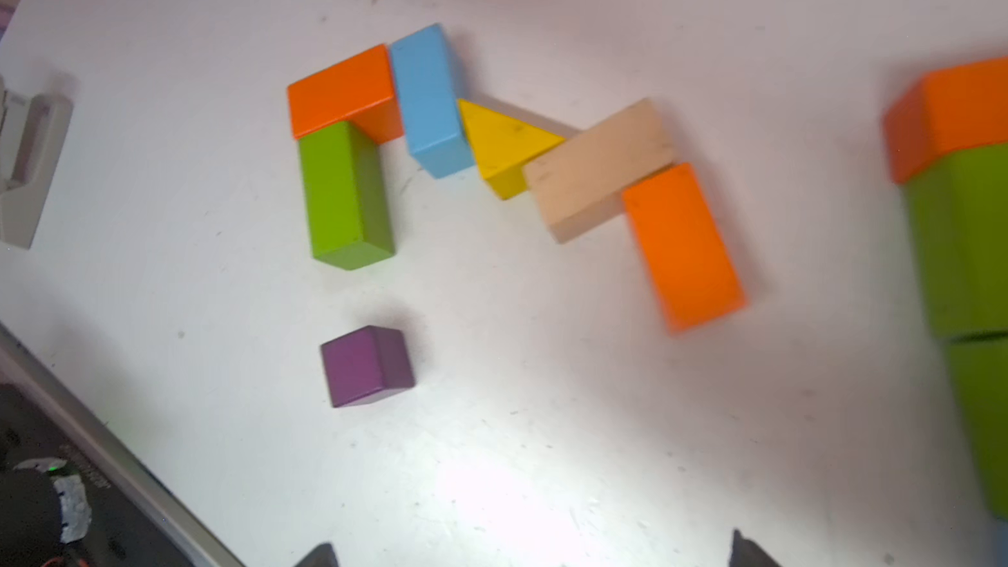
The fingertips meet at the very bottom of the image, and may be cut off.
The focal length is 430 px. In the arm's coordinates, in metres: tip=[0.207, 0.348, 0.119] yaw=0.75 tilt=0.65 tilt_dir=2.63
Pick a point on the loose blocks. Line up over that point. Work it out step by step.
Loose blocks: at (601, 168)
Where the gripper would land: (595, 473)
Gap right in the image ≈ 0.008 m
Gap up in the image ≈ 0.123 m
Image right, in the arm's axes = (cos(yaw), sin(yaw)) = (cos(0.75), sin(0.75)) = (0.732, 0.682)
Image up, in the arm's axes = (-sin(yaw), cos(yaw)) = (-0.682, 0.732)
Move = gap right × image right + gap up × image up = 0.008 × (0.732, 0.682) + 0.123 × (-0.682, 0.732) = (-0.078, 0.095) m
Goal = tip + move = (0.207, 0.348) + (-0.078, 0.095) = (0.129, 0.443) m
Length of the move = √((-0.078)² + 0.095²) = 0.123 m
Lined up already (within 0.02 m)? 0.123 ≥ 0.02, so no
